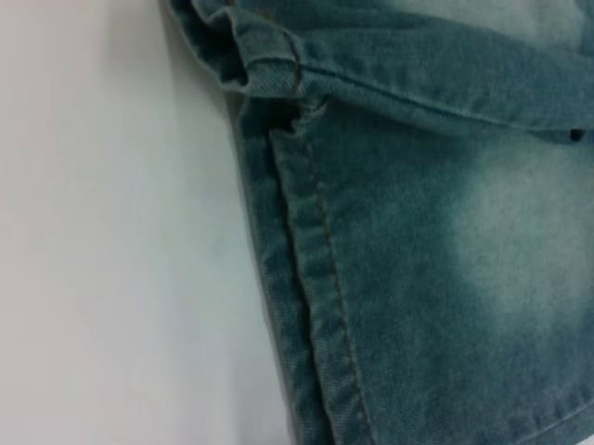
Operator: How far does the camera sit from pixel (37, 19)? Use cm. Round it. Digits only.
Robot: 15
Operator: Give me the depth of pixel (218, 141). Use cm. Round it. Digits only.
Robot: 18
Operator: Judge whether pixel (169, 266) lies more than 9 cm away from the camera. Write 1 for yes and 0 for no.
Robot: 1
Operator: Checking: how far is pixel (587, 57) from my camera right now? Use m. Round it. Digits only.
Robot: 0.28
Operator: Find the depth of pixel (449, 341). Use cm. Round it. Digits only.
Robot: 23
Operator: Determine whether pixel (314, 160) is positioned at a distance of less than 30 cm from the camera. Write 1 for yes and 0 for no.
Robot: 1
